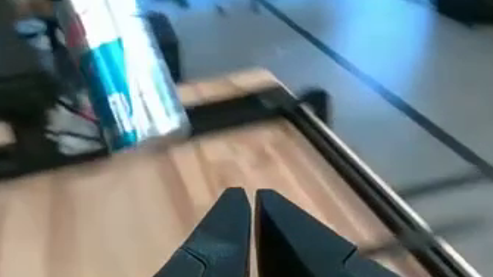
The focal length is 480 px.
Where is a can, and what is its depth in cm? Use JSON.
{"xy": [108, 34], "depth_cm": 27.6}
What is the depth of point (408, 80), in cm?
262.0
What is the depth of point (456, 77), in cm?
259.8
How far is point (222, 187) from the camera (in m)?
0.60
